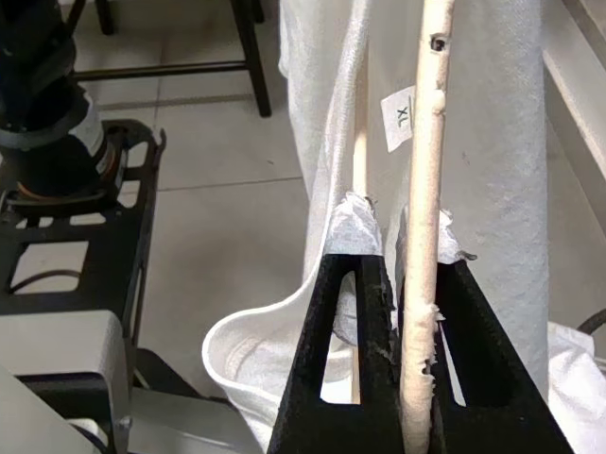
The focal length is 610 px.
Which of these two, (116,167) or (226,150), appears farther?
(226,150)

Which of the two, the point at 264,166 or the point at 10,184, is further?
the point at 264,166

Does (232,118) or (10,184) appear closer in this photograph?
(10,184)

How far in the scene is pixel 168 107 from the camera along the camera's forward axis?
141.5 centimetres

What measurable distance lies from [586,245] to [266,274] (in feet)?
1.75

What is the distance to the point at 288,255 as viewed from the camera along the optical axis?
3.555 ft

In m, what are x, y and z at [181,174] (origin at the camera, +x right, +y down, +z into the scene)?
(-0.243, -0.108, 1.266)

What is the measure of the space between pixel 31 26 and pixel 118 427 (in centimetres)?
30.4

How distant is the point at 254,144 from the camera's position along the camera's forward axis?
1.28 metres

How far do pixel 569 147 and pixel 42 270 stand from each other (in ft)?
3.00

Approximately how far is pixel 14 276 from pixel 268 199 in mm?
674

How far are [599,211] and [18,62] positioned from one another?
88.7 centimetres

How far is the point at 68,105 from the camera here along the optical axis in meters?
0.53

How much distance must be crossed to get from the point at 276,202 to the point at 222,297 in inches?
8.69

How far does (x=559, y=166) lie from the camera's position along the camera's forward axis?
3.582 feet

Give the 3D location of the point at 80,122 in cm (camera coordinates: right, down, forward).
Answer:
(-18.9, -9.0, 53.6)

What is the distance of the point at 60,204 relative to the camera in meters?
0.56

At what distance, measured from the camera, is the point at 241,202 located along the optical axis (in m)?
1.19

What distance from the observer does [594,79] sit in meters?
1.03

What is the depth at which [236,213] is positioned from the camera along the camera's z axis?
1.17 m

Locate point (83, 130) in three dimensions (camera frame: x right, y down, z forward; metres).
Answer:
(-0.188, -0.083, 0.540)
